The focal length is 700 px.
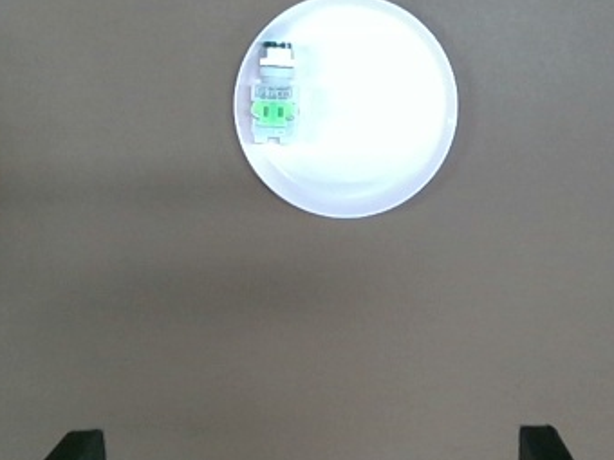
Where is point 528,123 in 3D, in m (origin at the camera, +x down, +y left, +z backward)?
(-0.091, -0.189, -0.581)

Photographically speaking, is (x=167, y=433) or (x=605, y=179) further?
(x=167, y=433)

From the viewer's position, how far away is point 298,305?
0.626 metres

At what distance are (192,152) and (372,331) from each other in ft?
0.730

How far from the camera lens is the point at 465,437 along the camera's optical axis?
639 millimetres

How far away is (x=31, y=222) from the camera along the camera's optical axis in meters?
0.629

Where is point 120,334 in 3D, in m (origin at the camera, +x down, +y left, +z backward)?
(0.092, 0.165, -0.643)

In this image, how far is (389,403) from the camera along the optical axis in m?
0.638

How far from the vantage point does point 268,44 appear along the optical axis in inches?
22.29

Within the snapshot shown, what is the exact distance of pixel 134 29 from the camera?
23.20 inches

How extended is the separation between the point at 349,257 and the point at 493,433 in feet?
0.693

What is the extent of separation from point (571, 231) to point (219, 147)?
314 mm

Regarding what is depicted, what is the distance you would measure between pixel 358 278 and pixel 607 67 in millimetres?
280

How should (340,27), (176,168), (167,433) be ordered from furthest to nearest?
(167,433)
(176,168)
(340,27)

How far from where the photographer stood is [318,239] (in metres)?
0.613

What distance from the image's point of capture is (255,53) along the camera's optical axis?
57.3 centimetres

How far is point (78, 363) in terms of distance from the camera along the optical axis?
65.1 cm

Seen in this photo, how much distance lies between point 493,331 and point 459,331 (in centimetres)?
3.1

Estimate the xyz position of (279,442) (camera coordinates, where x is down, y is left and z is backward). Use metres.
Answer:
(0.193, 0.024, -0.652)

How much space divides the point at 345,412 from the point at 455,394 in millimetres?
101

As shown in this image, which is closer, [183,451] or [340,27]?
[340,27]

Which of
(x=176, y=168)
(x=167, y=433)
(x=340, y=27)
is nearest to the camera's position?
(x=340, y=27)
